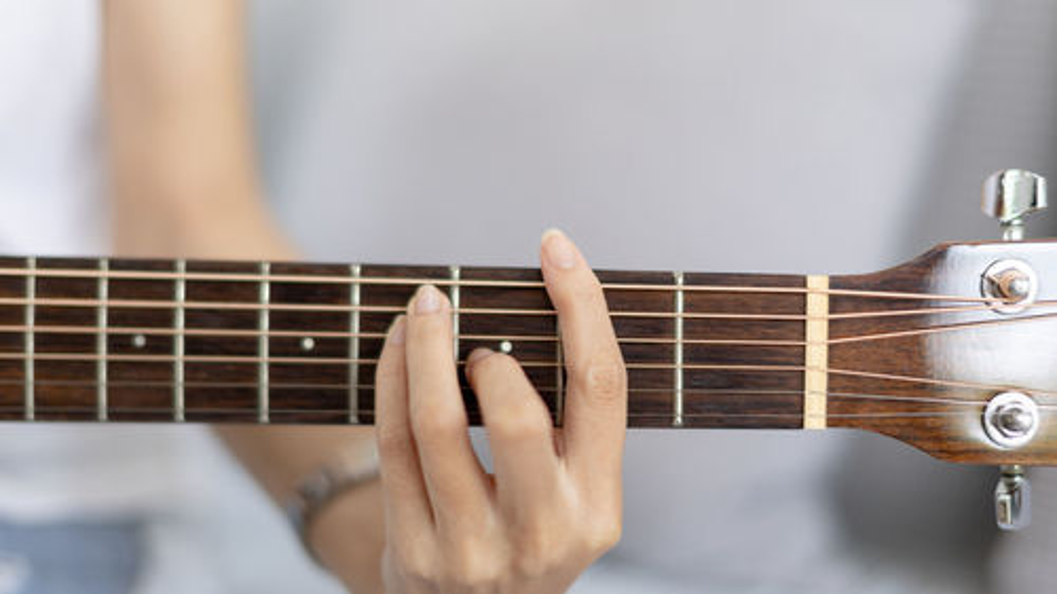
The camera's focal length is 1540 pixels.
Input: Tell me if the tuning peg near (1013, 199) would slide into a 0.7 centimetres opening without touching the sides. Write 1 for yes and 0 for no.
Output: 0
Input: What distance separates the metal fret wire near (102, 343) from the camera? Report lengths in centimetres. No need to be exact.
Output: About 45 centimetres
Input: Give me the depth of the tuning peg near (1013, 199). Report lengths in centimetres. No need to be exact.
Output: About 44 centimetres
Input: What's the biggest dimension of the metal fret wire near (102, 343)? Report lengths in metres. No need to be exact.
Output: About 0.05 metres
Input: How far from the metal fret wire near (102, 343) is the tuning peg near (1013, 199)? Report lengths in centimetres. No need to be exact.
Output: About 27 centimetres
